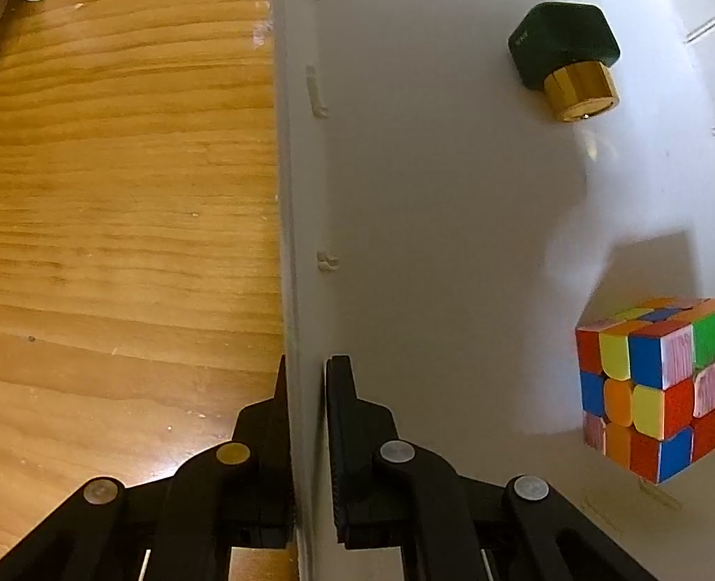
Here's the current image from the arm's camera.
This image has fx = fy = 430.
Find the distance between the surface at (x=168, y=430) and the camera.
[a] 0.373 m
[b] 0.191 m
b
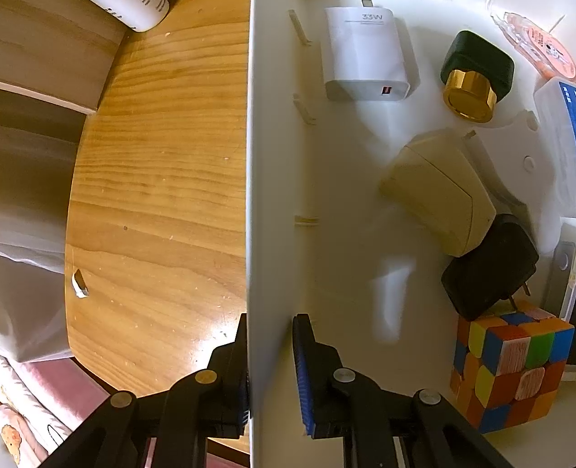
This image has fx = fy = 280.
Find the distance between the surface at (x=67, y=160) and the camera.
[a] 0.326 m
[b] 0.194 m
a
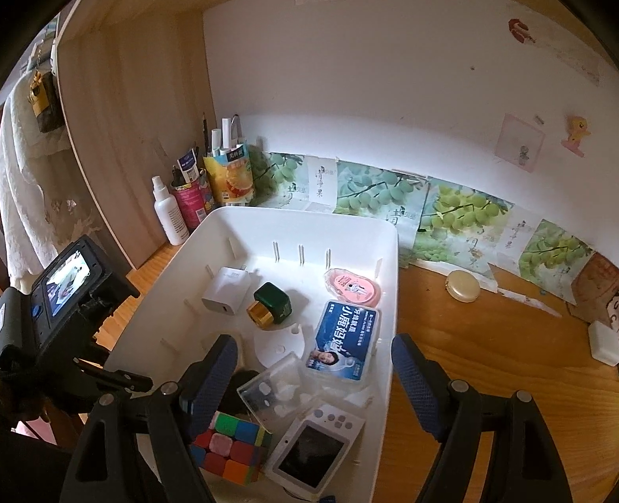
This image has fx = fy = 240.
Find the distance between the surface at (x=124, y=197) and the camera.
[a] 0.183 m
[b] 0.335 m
b
